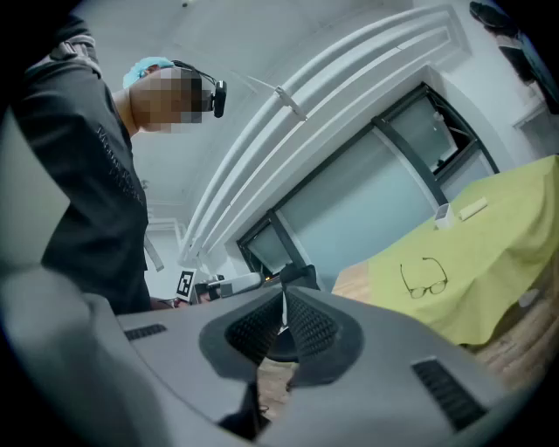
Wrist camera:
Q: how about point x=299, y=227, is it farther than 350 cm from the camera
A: No.
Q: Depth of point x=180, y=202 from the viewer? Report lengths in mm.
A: 2401 mm.
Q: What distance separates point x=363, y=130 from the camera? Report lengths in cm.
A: 111.4 cm.
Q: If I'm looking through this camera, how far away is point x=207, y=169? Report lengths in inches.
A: 76.7 in.
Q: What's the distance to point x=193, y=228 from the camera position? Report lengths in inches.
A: 59.5 in.
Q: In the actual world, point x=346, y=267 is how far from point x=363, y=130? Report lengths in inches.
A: 60.4 in.
